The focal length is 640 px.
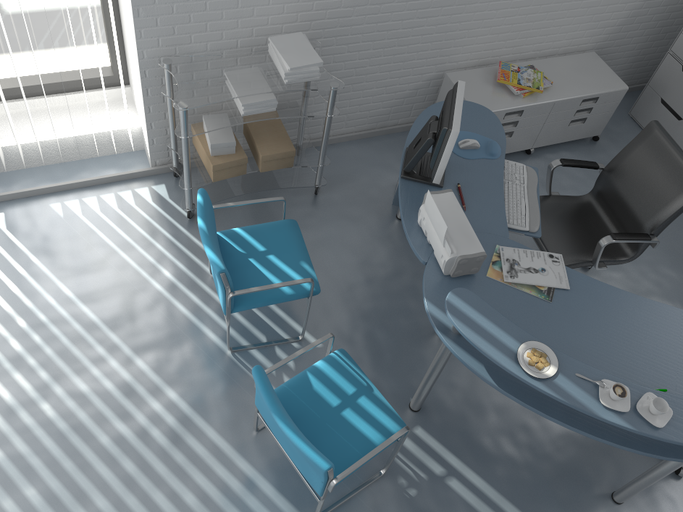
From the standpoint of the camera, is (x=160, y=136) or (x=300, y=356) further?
(x=160, y=136)

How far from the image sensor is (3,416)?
2.91 m

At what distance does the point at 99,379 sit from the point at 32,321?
0.49 m

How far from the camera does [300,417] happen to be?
2.70 metres

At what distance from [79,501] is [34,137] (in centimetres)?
211

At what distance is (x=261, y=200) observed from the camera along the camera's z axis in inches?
126

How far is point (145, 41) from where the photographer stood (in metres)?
3.25

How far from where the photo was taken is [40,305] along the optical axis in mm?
3281

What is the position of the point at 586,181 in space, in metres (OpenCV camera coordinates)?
(1.70, -0.52, 4.49)

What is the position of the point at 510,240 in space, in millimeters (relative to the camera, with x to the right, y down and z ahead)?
(788, -71, 2997)

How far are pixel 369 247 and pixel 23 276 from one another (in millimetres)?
1912

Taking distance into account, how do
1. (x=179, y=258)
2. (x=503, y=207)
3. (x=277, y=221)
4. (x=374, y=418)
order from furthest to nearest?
(x=179, y=258)
(x=277, y=221)
(x=503, y=207)
(x=374, y=418)

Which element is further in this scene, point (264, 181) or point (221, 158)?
point (264, 181)

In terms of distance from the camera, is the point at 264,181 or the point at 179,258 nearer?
the point at 179,258

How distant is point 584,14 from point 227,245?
9.65 ft

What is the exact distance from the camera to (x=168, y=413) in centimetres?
303

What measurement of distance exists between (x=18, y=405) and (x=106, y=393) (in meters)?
0.39

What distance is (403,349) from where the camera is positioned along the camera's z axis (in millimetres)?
3440

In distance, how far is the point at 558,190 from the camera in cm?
439

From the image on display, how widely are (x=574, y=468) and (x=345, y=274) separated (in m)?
1.56

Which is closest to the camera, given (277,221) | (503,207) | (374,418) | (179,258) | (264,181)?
(374,418)

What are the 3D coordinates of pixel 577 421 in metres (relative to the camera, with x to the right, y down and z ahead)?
(0.91, 0.64, 2.47)

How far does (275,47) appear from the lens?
10.9 feet
